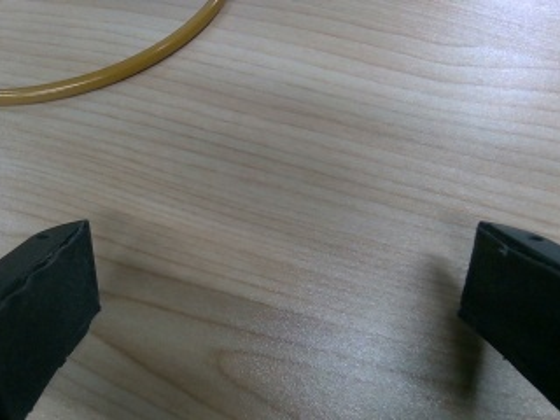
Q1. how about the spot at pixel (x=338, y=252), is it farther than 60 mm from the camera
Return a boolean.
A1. True

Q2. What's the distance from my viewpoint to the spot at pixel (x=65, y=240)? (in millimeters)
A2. 75 mm.

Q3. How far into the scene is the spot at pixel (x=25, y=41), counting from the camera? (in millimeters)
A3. 169 mm.

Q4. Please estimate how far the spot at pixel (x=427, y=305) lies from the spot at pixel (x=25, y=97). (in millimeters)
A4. 173 mm.

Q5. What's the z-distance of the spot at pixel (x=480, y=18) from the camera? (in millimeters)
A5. 183 mm.

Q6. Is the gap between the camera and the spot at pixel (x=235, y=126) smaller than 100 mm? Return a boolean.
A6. False

